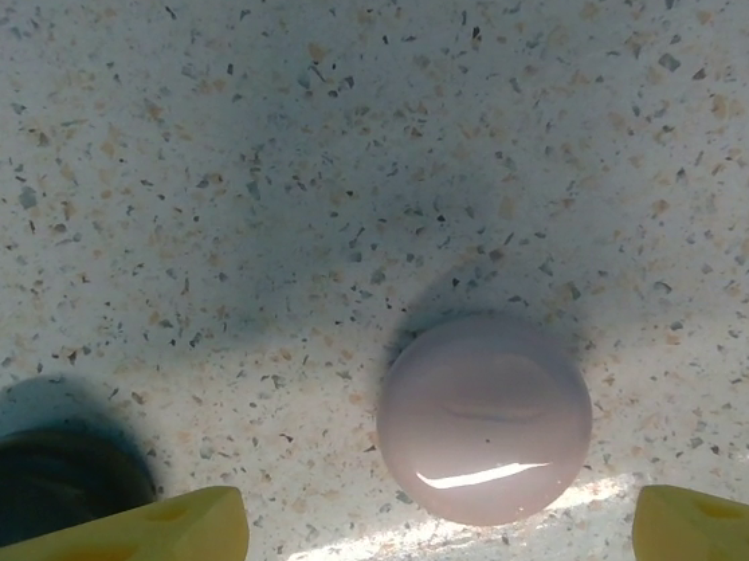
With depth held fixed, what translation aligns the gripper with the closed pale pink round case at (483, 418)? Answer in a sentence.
The alignment correction needed for the closed pale pink round case in the gripper frame is 0.010 m to the right and 0.003 m up.
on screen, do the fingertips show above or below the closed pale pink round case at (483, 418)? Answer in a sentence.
The fingertips appear below the closed pale pink round case at (483, 418) in the photo.
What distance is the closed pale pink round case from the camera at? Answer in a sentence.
The camera is separated from the closed pale pink round case by 0.114 m.
